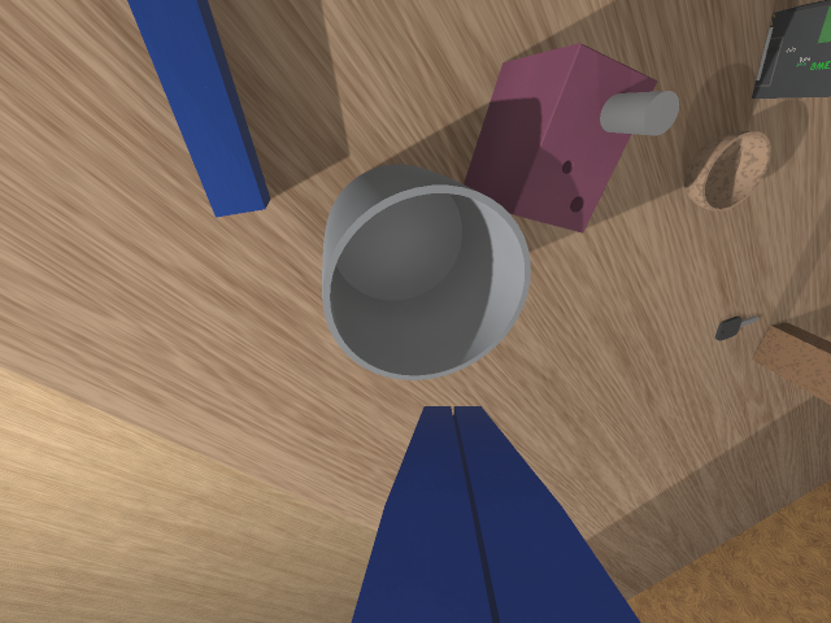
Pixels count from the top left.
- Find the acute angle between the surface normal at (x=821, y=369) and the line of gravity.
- 90°.
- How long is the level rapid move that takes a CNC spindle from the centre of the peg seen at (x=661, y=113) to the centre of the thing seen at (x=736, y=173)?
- 16cm.
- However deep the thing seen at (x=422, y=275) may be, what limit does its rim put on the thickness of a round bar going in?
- 9cm.
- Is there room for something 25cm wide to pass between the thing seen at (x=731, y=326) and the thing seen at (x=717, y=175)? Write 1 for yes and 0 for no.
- 0
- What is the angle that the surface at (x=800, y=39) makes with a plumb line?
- 0°.
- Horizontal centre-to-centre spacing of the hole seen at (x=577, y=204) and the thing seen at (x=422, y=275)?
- 9cm.
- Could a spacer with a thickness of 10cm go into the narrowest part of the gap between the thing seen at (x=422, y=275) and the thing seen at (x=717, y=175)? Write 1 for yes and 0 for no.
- 1
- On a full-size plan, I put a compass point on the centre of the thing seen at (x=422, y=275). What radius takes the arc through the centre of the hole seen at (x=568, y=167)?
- 9cm.
